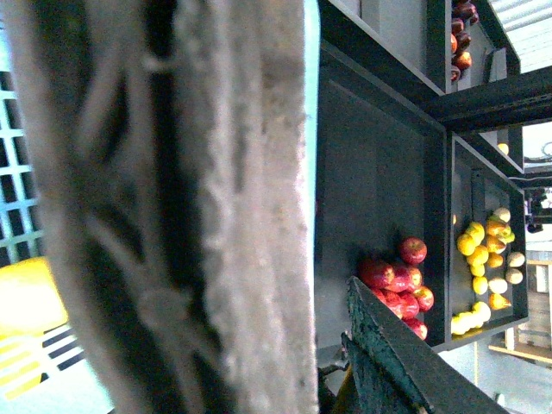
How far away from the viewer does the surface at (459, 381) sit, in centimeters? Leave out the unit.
6.4
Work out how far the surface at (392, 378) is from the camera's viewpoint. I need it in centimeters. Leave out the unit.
7.2
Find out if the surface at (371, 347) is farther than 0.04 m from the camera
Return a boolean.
true
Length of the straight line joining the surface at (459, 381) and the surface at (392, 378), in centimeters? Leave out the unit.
1.3
